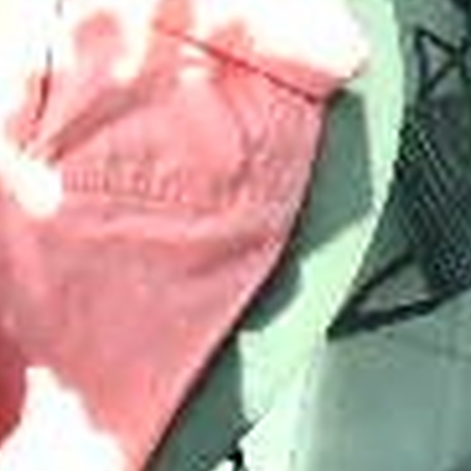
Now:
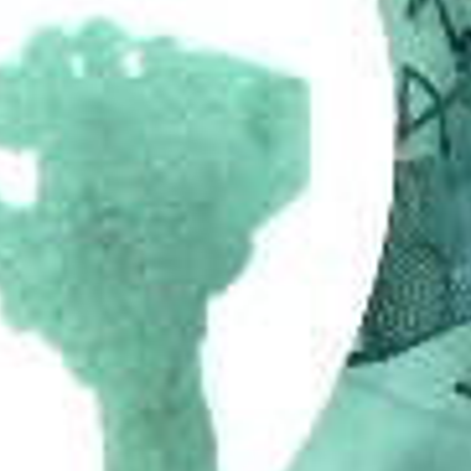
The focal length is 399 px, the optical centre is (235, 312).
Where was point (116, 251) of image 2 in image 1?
moved
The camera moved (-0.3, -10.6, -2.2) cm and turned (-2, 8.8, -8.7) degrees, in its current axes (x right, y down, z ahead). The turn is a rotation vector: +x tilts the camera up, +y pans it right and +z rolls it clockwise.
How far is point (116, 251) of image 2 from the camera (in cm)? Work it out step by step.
Same point in image 1: it moved, so can't triangulate
Estimated depth: about 18.6 cm
